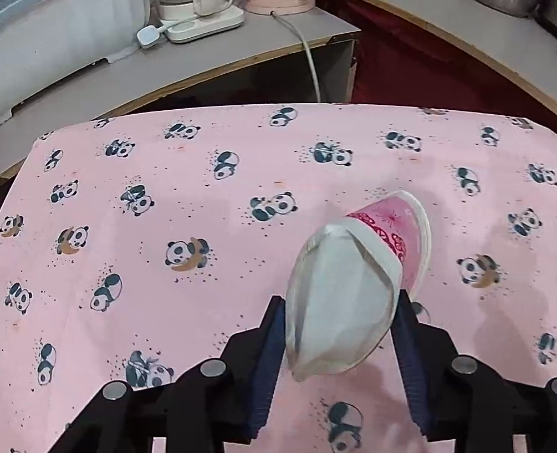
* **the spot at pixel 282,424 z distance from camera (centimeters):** 17.7
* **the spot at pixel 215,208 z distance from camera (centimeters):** 27.2
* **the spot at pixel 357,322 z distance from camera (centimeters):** 10.1
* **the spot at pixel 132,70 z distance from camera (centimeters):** 46.2
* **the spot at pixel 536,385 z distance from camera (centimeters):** 16.7
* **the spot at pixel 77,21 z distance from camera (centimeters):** 37.8
